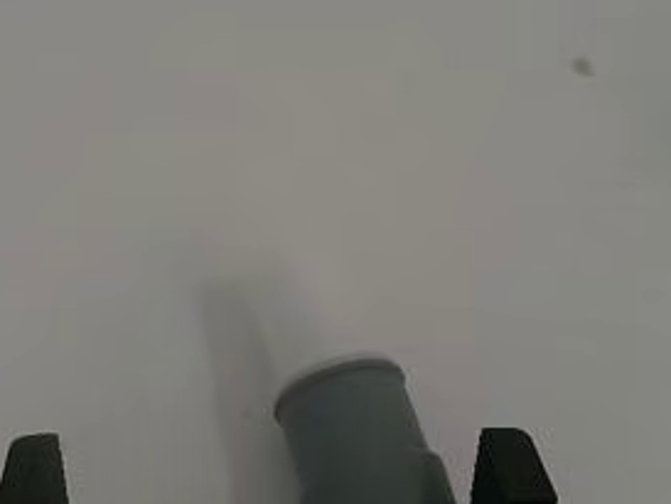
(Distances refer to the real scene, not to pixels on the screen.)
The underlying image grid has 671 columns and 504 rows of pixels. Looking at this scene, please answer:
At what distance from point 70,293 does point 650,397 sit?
0.128 m

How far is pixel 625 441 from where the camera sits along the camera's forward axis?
0.203m

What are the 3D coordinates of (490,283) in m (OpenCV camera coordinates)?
(0.034, 0.008, 0.220)

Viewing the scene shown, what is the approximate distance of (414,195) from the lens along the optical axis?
231 mm

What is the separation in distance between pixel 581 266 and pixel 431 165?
0.042 m

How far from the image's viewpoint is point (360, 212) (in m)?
0.227

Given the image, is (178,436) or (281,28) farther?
(281,28)

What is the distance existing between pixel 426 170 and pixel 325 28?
0.051m

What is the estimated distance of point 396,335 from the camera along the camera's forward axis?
0.210 meters

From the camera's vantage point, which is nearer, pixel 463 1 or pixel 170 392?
pixel 170 392

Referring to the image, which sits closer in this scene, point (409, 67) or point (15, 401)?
point (15, 401)

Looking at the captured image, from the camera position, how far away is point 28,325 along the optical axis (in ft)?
0.683

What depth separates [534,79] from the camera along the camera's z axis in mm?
259

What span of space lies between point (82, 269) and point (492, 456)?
0.105m

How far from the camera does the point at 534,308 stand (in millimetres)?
218

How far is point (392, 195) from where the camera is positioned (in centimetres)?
23.1

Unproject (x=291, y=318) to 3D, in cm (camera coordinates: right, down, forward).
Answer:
(-1.0, 1.5, 21.2)
